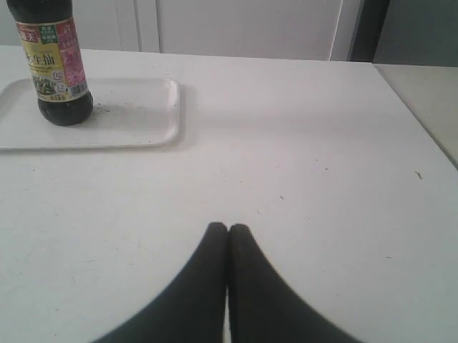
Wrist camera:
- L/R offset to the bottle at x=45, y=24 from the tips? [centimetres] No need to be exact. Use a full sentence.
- The left/right displacement of the bottle at x=45, y=24 relative to the tool tip is 19 cm left.
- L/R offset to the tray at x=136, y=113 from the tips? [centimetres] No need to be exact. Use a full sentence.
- The left/right displacement of the tray at x=136, y=113 relative to the tool tip is 12 cm left.
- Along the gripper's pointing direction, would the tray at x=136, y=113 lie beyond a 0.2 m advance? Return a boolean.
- true
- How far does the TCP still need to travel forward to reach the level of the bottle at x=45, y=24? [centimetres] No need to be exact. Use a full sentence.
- Ignoring sideways offset, the bottle at x=45, y=24 is ahead of the fingertips along the approach axis by 31 cm.
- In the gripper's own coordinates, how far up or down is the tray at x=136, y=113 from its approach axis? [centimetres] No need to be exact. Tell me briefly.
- The gripper should go 5 cm down.
